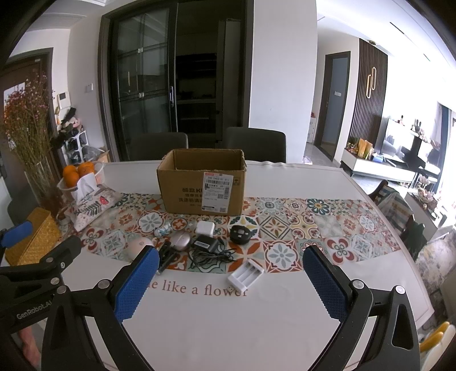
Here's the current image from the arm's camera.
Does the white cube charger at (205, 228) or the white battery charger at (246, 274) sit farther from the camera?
The white cube charger is further.
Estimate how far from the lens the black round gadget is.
The black round gadget sits about 43.1 cm away.
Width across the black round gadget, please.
It's about 5.4 cm across.
